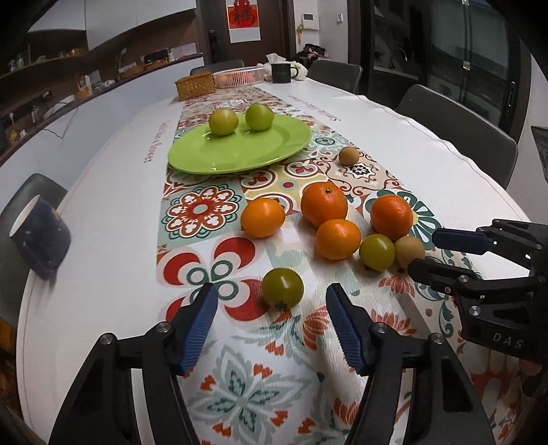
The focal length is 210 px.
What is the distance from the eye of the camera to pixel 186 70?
51.52 inches

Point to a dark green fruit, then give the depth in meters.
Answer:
[283, 288], 0.127 meters

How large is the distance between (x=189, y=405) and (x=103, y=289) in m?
0.139

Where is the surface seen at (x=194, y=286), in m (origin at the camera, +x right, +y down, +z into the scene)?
(-0.061, 0.043, 0.155)

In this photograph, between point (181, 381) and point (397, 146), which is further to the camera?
point (397, 146)

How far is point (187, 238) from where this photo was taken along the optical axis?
0.190m

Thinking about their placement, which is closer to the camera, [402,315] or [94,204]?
[402,315]

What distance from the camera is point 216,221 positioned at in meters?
0.201

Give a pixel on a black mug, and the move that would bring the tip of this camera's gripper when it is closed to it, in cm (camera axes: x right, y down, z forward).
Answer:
(281, 73), offset (4.1, -71.5, 57.9)

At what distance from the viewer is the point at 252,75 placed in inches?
28.71

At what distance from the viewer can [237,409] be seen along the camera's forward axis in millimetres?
94

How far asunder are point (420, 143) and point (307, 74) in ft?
2.684

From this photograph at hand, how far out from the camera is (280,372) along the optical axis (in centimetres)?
11.1

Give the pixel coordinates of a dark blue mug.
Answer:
(39,236)

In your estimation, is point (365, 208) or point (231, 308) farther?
point (365, 208)

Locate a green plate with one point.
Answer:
(219, 157)

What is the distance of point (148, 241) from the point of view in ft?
0.626

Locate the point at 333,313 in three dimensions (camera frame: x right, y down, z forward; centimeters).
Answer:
(3.3, 4.3, 10.2)

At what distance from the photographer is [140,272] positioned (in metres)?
0.166

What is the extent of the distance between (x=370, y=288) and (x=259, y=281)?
0.279 ft

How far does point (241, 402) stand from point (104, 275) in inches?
7.05

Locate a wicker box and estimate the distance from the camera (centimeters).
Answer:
(195, 86), 67.1 centimeters

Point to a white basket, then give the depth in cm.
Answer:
(240, 76), 71.1 cm
